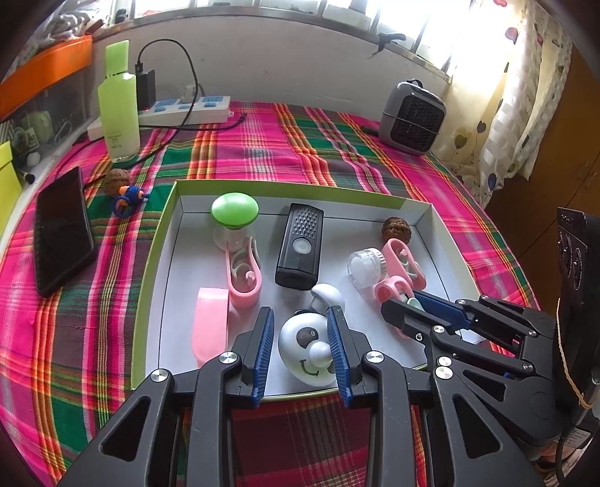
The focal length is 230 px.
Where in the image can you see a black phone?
[62, 232]

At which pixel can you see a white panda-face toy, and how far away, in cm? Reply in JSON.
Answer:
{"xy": [306, 350], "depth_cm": 11.2}

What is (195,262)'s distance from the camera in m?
0.155

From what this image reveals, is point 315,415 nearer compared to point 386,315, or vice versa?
point 315,415

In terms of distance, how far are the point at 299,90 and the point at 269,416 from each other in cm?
59.0

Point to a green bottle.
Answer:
[119, 109]

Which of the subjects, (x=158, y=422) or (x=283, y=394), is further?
(x=283, y=394)

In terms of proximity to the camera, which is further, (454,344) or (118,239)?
(118,239)

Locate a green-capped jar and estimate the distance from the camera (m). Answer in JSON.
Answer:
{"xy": [234, 210], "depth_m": 0.149}

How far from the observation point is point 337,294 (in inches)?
5.46

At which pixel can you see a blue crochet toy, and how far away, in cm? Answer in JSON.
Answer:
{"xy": [128, 195], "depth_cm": 15.7}

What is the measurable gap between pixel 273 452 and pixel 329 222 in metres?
0.186

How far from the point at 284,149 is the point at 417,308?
24.2 cm

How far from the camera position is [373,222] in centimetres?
22.1

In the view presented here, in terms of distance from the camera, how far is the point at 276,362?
128 mm

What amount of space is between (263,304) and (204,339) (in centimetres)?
5.2

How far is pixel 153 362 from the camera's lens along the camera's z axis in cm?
9.7

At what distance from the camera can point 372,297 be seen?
0.559ft

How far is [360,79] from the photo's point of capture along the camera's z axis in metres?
0.446

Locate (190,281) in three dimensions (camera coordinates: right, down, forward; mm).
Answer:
(-75, 19, 145)

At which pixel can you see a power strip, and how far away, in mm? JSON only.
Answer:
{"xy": [184, 108], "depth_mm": 266}

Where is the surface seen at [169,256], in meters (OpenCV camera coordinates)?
(-0.092, 0.001, 0.145)

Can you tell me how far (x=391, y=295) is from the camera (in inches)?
6.07
